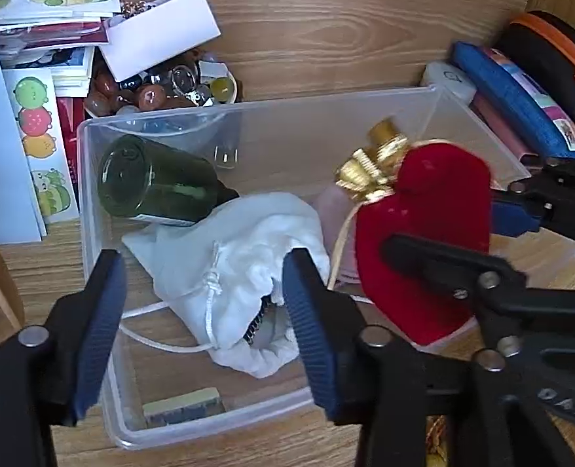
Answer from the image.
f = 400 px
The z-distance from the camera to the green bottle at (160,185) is 17.5 centimetres.
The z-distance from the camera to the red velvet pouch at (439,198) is 15.1 centimetres.
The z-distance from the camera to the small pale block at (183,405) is 15.9 centimetres.
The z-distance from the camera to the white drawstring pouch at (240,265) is 16.1 centimetres.
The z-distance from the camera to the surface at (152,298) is 21.4 centimetres.
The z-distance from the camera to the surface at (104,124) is 18.6 centimetres.
